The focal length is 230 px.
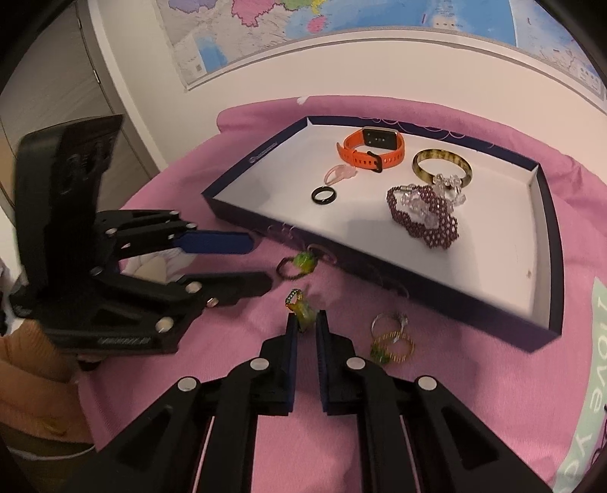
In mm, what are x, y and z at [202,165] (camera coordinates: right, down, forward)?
(-175, -165, 344)

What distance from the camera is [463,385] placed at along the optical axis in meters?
0.089

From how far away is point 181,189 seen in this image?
0.303 meters

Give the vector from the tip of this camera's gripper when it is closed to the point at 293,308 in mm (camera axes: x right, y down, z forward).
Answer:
(-7, -11, -2)

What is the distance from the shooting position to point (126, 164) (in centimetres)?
93.0

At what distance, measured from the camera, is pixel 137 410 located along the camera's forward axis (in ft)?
0.375

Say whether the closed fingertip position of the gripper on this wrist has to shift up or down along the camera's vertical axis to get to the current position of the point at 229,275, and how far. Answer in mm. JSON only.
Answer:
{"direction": "up", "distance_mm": 29}

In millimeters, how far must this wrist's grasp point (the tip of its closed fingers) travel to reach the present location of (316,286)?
31

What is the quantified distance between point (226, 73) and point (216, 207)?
42.7cm

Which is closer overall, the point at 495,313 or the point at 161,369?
the point at 495,313

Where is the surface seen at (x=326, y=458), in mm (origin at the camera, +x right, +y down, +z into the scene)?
(11, 98, 85)

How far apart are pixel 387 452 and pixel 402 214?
15.9 cm

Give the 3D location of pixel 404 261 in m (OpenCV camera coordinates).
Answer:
(0.066, 0.000, 0.144)

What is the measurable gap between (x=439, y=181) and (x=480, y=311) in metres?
0.107

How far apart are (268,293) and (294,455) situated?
105mm

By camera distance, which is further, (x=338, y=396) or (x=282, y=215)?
(x=282, y=215)

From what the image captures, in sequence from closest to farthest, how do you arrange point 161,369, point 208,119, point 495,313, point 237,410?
point 237,410
point 495,313
point 161,369
point 208,119

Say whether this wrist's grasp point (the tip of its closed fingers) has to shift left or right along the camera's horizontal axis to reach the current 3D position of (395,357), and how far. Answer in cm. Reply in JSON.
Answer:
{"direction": "right", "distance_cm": 4.7}

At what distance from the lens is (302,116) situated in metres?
0.344

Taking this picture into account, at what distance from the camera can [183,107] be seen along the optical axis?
58.0 cm

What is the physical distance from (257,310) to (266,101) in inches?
16.74

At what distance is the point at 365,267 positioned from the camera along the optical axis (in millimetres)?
130

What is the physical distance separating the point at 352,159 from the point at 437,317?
166 millimetres

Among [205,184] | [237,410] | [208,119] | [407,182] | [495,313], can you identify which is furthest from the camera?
[208,119]

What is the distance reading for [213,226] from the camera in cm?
22.0

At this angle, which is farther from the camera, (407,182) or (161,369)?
(407,182)

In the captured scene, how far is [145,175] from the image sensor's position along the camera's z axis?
3.469 ft
